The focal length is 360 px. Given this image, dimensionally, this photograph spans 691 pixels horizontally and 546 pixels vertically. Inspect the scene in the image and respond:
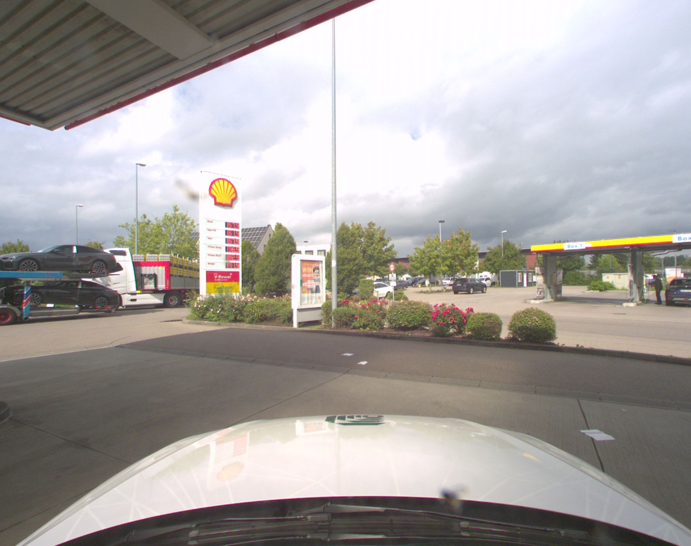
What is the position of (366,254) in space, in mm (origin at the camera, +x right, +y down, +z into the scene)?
(1824, -1499, 30215)

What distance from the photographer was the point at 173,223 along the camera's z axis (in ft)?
200

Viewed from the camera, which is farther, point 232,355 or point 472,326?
point 472,326

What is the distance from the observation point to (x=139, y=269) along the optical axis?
76.2 feet

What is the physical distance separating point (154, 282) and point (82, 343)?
13977 millimetres

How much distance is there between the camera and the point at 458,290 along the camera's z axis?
3528cm

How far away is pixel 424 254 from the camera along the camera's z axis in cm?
3894

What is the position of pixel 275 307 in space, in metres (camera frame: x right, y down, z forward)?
(-2.78, 1.35, 14.08)

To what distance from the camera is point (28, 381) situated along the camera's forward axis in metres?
6.02

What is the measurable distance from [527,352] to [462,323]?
216cm

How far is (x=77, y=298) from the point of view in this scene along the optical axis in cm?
1781

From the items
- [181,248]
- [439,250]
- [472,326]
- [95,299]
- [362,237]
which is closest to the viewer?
[472,326]

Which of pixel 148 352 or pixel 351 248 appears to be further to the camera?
pixel 351 248

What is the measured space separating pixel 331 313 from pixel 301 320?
1.89m

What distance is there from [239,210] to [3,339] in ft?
34.0

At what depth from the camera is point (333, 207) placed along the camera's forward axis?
12323 millimetres

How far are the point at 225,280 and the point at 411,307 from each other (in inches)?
431

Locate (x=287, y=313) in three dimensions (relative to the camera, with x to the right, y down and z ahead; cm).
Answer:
(-225, 153, 1375)

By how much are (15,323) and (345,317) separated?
1552cm

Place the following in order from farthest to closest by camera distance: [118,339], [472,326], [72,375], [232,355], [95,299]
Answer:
[95,299] > [118,339] > [472,326] > [232,355] > [72,375]

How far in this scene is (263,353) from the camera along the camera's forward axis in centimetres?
814

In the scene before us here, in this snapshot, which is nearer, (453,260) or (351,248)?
(351,248)

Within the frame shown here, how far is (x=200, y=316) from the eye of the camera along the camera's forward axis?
1550cm
